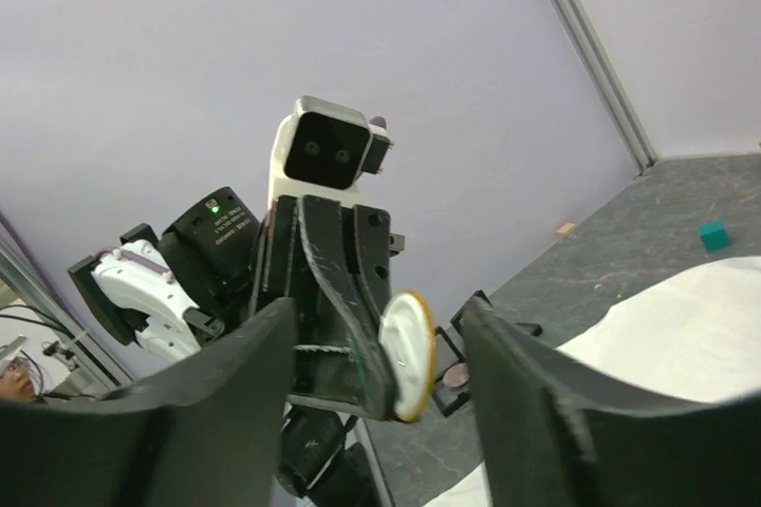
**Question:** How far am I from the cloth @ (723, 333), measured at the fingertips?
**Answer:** 43 cm.

